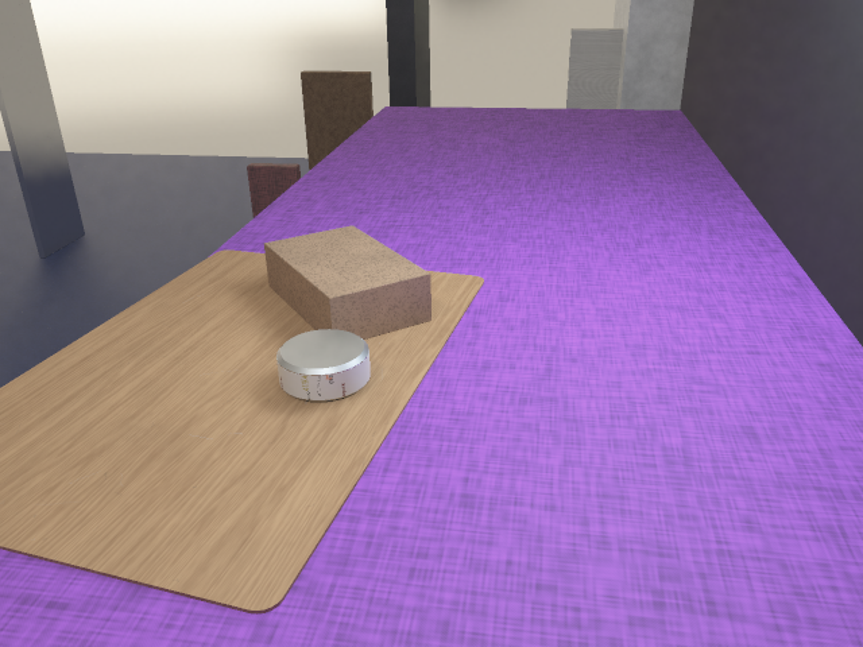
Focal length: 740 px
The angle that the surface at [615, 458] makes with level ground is 0°.
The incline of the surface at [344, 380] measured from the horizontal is 90°.
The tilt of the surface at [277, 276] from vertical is 0°.
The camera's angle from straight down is 64°.
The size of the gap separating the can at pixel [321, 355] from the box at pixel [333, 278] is 0.8 in.
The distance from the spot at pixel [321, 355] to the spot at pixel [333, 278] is 5.1 in.
